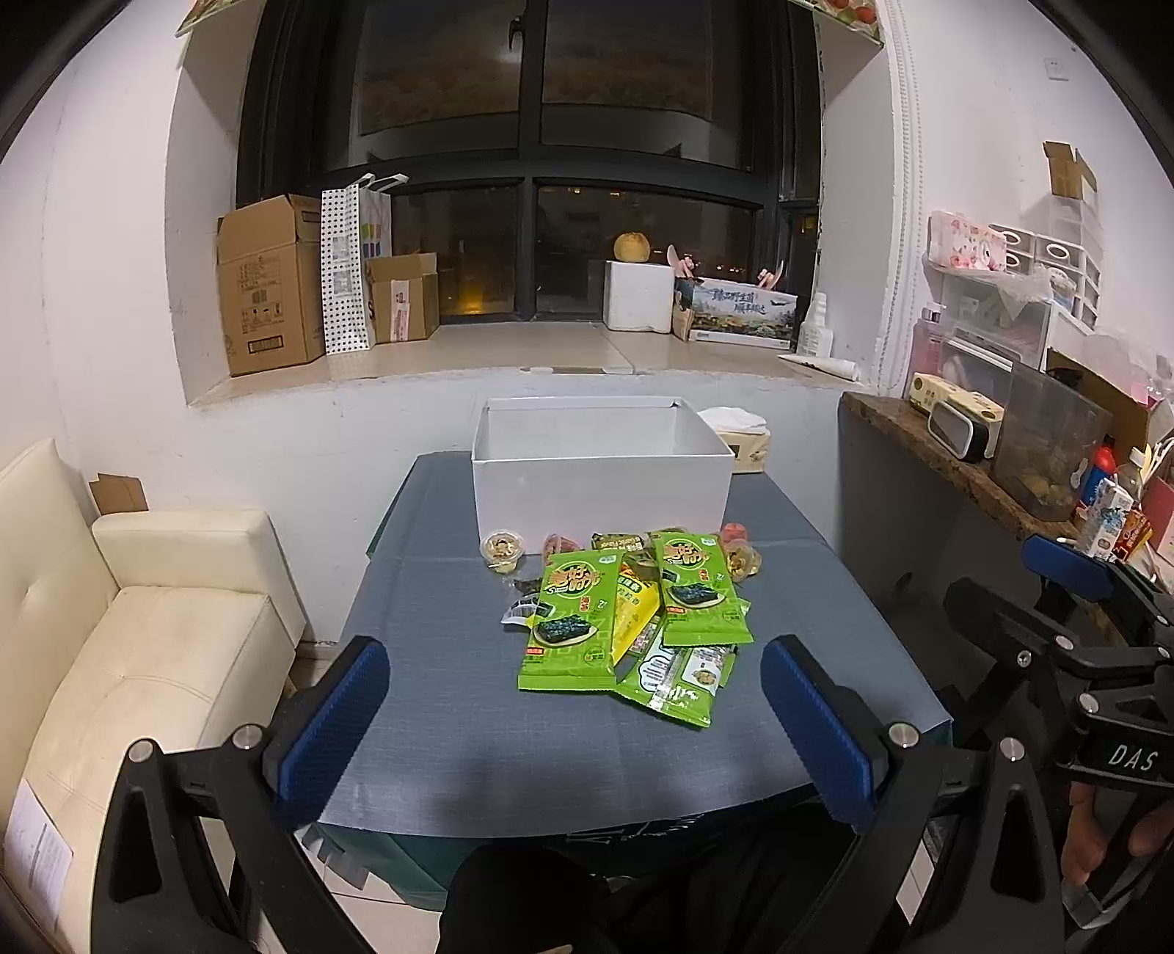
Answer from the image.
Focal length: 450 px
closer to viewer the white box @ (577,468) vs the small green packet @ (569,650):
small green packet
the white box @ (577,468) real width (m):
0.281
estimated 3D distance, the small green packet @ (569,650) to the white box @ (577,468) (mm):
190
